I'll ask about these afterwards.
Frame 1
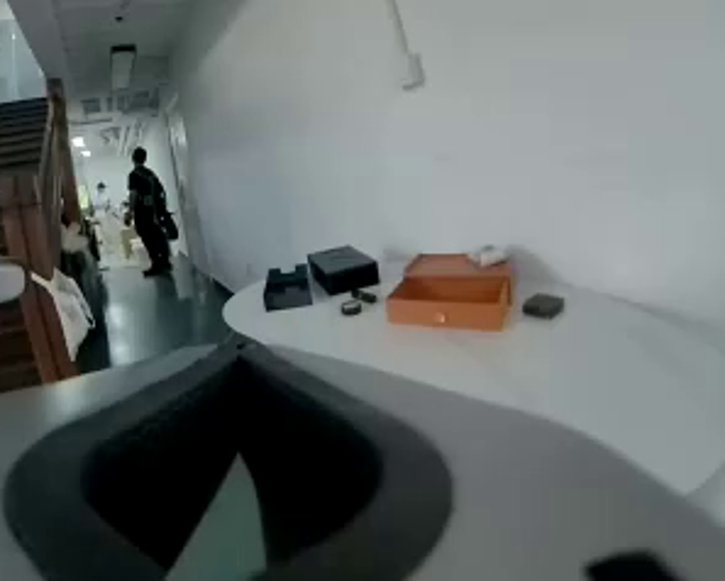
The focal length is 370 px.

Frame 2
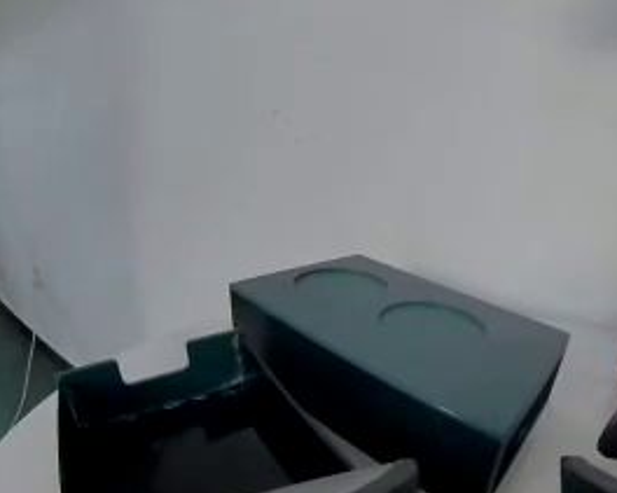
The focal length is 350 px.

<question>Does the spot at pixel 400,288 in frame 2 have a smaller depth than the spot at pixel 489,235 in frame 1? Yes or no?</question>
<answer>yes</answer>
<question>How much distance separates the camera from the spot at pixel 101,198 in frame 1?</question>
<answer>11.9 feet</answer>
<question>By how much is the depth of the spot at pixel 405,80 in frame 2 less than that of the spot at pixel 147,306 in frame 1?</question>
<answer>8.8 feet</answer>
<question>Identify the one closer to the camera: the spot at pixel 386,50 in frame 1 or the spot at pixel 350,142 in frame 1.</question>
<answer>the spot at pixel 386,50 in frame 1</answer>
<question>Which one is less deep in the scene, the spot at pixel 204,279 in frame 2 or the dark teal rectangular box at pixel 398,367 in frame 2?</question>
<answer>the dark teal rectangular box at pixel 398,367 in frame 2</answer>
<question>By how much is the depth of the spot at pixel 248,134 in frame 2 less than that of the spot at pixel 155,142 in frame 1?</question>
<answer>10.0 feet</answer>
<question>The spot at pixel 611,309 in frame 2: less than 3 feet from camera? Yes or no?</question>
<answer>yes</answer>
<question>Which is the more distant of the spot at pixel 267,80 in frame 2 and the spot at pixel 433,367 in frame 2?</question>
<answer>the spot at pixel 267,80 in frame 2</answer>
